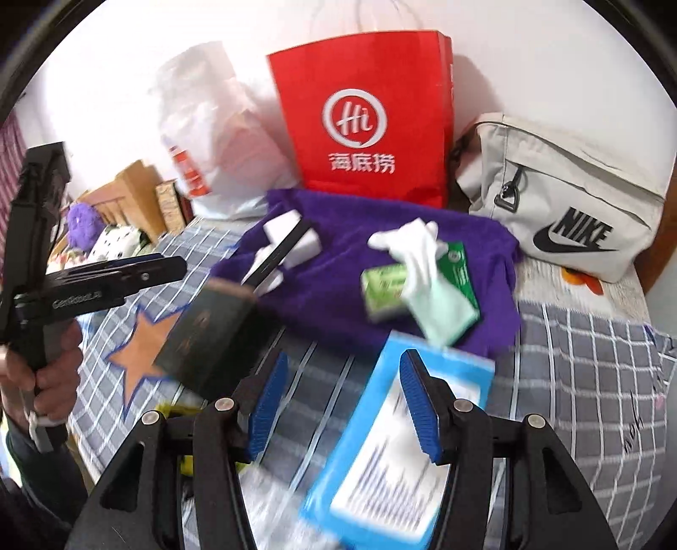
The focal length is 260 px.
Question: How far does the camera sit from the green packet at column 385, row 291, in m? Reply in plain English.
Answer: It's 0.260 m away.

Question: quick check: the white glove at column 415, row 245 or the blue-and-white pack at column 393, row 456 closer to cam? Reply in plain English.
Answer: The blue-and-white pack is in front.

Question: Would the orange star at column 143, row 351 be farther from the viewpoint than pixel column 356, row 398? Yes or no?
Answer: yes

